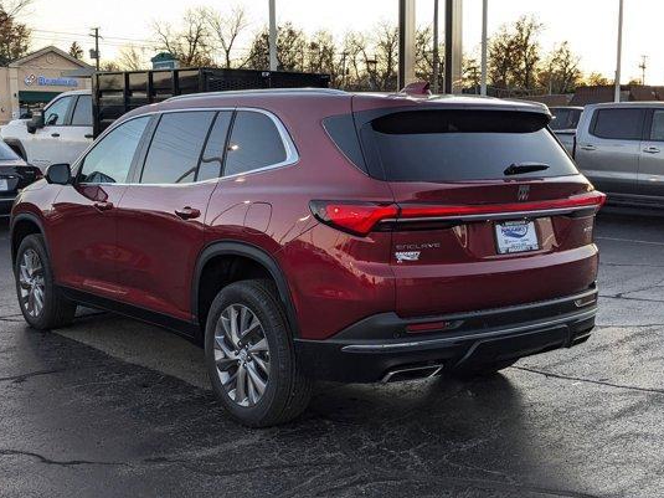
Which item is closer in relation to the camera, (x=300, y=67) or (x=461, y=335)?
(x=461, y=335)

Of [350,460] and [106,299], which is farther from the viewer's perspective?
[106,299]

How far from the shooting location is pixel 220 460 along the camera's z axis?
4181mm

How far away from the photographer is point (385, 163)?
13.5ft

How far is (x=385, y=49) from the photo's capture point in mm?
66499

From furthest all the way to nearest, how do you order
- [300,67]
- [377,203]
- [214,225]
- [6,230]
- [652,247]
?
[300,67]
[6,230]
[652,247]
[214,225]
[377,203]

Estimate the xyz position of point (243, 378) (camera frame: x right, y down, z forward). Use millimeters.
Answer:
(-492, 720, 4705)

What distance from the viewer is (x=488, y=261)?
4.22m

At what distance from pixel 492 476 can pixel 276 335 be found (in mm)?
1272

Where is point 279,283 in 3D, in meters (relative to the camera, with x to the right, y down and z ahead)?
(-0.27, 0.18, 4.33)

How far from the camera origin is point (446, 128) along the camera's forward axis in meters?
4.41

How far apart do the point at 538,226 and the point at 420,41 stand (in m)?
63.2

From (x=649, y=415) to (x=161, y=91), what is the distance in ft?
38.5

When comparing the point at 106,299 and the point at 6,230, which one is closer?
the point at 106,299

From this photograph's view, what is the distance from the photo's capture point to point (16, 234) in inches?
283

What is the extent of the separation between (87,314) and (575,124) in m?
15.7

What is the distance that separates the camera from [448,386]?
537cm

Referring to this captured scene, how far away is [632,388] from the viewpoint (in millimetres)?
5259

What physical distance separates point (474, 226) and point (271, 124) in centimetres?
129

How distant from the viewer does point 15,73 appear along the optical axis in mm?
64496

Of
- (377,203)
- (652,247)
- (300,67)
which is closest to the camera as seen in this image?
(377,203)

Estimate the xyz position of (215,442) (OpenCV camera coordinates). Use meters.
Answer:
(-0.61, 1.02, 4.42)

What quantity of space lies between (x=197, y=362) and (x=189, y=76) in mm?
9138
